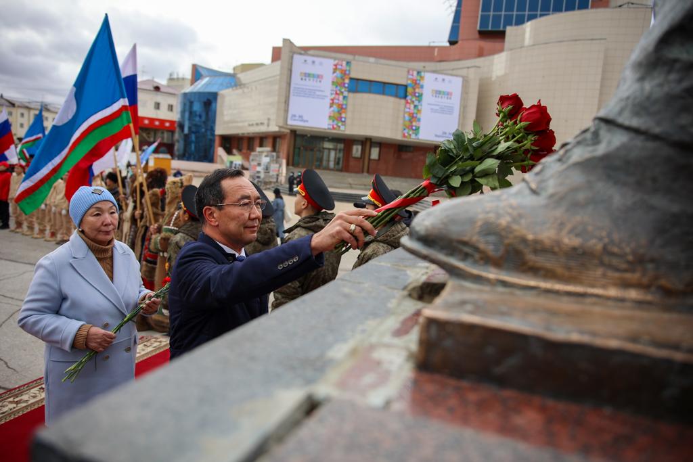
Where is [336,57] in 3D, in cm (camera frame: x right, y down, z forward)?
(-66, -1097, 2873)

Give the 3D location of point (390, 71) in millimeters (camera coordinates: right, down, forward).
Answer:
(2807, -10115, 28844)

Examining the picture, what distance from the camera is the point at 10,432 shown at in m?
2.75

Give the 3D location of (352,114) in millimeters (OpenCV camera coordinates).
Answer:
(366, -7404, 28969)

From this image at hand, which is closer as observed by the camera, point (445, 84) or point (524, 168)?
point (524, 168)

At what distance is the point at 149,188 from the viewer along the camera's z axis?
22.5 ft

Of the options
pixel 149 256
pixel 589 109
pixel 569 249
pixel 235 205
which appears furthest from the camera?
pixel 589 109

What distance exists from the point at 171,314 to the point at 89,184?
3427mm

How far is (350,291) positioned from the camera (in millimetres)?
1514

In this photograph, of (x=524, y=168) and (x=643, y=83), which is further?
(x=524, y=168)

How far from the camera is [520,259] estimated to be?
120cm

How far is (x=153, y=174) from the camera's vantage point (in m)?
6.77

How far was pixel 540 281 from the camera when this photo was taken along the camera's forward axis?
118cm

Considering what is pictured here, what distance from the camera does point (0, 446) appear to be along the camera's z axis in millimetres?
2562

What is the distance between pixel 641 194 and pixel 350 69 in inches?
1144

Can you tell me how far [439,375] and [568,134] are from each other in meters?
29.8

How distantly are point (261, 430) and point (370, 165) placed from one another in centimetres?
3184

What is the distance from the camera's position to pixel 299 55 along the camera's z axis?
2767cm

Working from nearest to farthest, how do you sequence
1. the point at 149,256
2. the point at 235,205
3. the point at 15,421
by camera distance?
the point at 235,205, the point at 15,421, the point at 149,256

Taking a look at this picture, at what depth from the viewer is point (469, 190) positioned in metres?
2.11

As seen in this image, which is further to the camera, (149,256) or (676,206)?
(149,256)

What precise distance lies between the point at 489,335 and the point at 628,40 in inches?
1247

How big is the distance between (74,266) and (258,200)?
1.06 meters
